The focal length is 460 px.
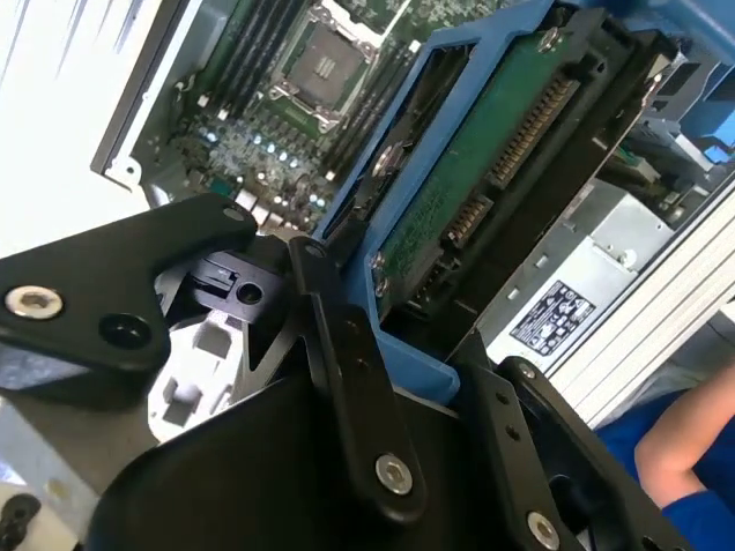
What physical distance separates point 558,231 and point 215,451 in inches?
15.51

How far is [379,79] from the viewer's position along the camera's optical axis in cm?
44.0

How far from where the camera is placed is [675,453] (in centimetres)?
83.1

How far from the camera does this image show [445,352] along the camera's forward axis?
0.119m

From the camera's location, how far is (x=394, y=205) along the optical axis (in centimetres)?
14.0

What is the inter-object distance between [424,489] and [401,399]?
3.2cm

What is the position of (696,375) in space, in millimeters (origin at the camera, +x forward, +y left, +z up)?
(1030, -744, -228)

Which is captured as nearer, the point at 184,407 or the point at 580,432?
the point at 580,432

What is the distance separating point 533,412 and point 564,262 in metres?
0.297

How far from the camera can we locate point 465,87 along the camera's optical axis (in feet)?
0.436

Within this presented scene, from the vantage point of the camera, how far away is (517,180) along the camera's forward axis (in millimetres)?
111

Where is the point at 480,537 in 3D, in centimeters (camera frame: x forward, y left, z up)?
(7.5, -1.9, -4.3)

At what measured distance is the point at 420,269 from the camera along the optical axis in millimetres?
119

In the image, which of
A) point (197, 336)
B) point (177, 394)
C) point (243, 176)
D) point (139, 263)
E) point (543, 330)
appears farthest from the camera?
point (177, 394)

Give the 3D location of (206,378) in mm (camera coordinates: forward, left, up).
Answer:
(589, 208, -133)

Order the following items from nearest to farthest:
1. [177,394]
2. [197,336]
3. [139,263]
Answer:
[139,263], [197,336], [177,394]

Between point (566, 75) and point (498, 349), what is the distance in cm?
33.1

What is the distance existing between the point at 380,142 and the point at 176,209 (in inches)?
4.27

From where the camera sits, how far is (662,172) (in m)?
0.408

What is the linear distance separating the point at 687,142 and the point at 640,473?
2.449 feet

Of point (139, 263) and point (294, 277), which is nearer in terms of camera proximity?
point (139, 263)

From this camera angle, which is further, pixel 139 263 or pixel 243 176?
pixel 243 176

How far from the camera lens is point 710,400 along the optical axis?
817 millimetres
